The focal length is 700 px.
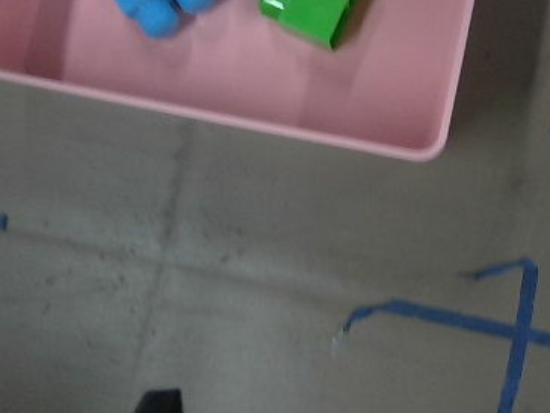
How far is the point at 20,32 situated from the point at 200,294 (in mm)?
229

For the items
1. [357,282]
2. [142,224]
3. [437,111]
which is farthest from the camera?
[142,224]

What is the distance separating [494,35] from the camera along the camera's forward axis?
18.30 inches

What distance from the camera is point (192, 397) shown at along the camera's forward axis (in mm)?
509

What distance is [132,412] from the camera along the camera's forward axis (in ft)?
1.70

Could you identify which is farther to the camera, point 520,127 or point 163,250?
point 163,250

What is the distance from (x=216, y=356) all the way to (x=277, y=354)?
0.04 meters

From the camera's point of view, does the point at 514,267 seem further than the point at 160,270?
No

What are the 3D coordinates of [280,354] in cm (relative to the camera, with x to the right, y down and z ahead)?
(0.4, 10.2, 49.6)

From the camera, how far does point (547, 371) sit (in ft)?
1.51

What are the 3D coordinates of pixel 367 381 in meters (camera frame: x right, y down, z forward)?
(0.063, 0.119, 0.484)

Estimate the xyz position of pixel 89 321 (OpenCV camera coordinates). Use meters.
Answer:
(-0.131, 0.081, 0.524)

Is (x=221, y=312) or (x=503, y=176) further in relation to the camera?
(x=221, y=312)

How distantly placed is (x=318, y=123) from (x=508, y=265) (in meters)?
0.16

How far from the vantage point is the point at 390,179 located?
18.90 inches

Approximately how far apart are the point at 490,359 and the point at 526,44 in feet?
0.70

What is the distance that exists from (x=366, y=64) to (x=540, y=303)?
0.20 metres

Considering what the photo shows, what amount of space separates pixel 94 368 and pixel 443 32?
34.1cm

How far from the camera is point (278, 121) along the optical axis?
49.5cm

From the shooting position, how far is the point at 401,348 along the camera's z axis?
0.48 meters

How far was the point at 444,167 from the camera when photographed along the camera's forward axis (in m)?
0.47

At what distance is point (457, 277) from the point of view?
47.1 cm

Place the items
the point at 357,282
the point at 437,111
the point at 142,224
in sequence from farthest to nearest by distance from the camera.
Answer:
the point at 142,224 → the point at 357,282 → the point at 437,111
